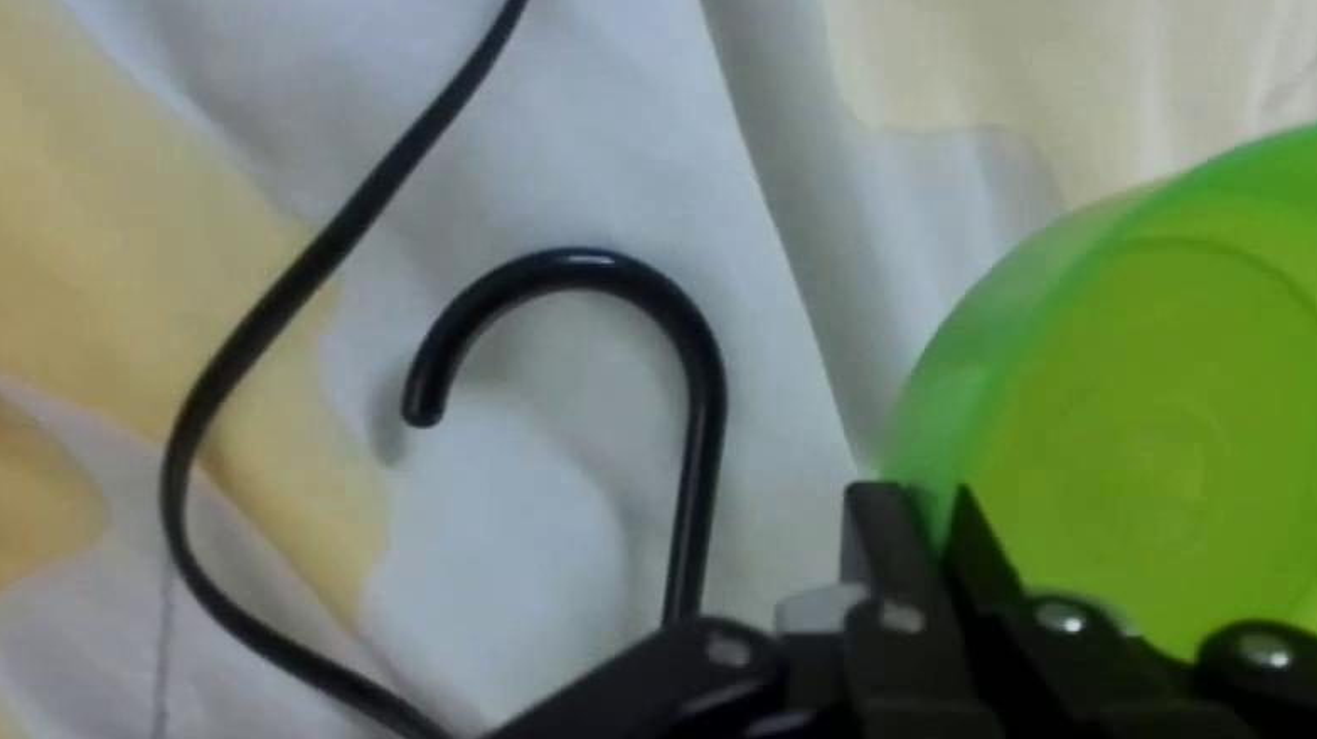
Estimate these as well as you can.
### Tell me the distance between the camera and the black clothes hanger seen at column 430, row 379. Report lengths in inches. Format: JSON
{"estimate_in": 7.8}

